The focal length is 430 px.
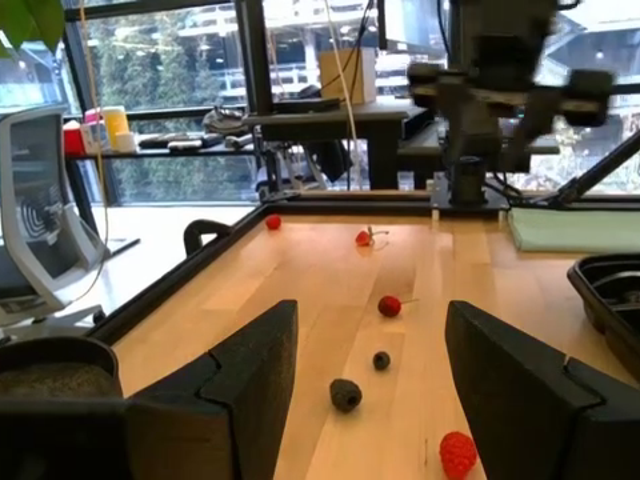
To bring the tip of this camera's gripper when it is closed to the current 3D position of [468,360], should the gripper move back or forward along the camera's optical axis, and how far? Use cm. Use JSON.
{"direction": "back", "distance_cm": 1.8}

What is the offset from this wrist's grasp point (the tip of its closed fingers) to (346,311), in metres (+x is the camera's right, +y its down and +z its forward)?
(0.016, 0.062, 0.386)

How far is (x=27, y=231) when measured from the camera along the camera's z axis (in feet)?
5.46

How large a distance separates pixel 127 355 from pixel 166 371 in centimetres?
6.0

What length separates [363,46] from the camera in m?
1.33

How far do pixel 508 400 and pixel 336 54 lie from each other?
1.33 metres

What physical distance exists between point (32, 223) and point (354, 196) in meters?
1.43

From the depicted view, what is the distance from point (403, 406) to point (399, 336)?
0.10 meters

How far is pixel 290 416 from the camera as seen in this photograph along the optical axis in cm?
34.4

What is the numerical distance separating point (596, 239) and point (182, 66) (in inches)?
130.85

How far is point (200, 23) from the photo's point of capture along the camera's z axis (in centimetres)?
319.5

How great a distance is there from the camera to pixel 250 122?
132.4 centimetres

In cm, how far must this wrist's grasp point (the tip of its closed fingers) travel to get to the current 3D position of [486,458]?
3.9

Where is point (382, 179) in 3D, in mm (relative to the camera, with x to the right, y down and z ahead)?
(177, -172, 1226)

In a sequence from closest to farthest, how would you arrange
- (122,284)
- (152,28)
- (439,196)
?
(439,196)
(122,284)
(152,28)

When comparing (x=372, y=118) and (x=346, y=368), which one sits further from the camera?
(x=372, y=118)

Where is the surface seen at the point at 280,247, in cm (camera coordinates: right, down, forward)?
(-6.3, 1.2, 70.2)

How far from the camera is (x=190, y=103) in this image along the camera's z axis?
335.7 cm

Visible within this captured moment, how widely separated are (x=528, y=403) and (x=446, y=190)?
82.5 cm

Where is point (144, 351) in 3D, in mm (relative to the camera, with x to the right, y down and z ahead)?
(-180, 114, 447)

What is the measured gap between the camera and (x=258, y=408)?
0.07 m

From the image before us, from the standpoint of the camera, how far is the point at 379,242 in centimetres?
68.9

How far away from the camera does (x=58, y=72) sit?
11.416ft

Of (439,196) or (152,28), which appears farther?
(152,28)

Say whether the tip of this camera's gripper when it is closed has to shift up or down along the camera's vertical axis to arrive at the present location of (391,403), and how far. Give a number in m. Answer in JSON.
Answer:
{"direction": "down", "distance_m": 0.113}

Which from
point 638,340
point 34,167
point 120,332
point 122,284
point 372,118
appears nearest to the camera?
point 638,340
